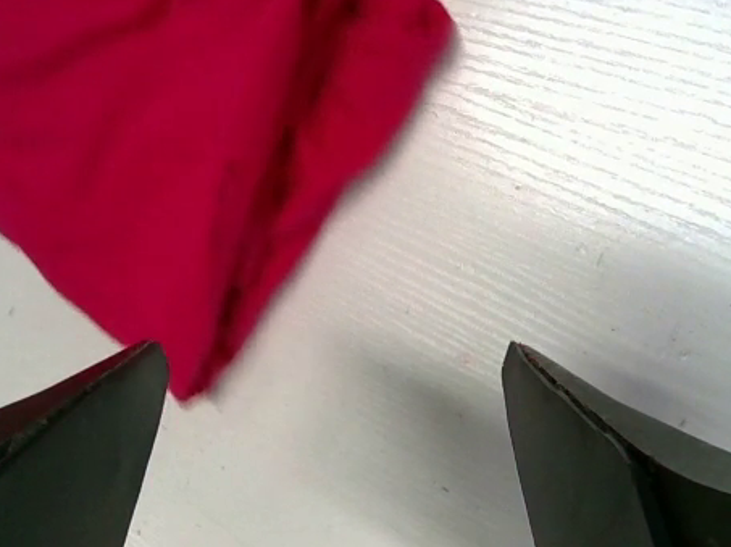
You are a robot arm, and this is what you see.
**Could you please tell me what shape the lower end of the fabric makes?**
A pointed corner

**Give me the direct distance from pixel <196, 457> to the spot near <134, 102>. (in millimetres)**
Somewhere around 166 millimeters.

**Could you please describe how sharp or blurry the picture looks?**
The picture is somewhat soft and blurry, especially on the fabric.

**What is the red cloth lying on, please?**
A pale, wood-grained surface

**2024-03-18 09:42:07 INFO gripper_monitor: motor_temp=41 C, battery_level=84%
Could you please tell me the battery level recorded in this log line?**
84%

**Estimate the distance from the camera to pixel <163, 283>. (in millimetres)**
Maybe 270 millimeters.

**Give me the depth of the spot near <134, 102>. (in millimetres)**
The camera is 266 millimeters from the spot near <134, 102>.

